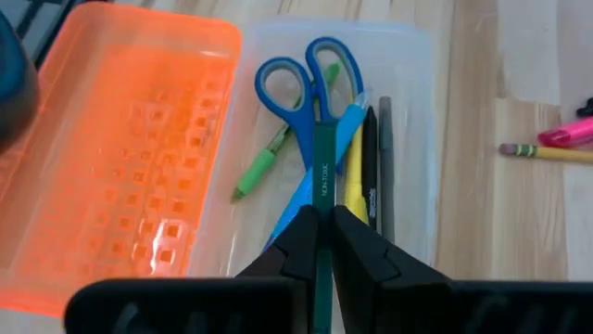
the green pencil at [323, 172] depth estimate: 100 mm
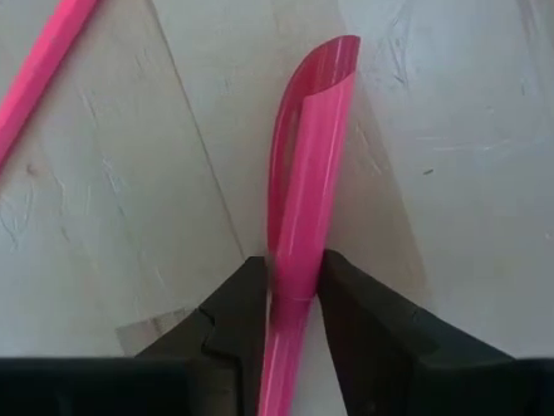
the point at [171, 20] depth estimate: 90 mm
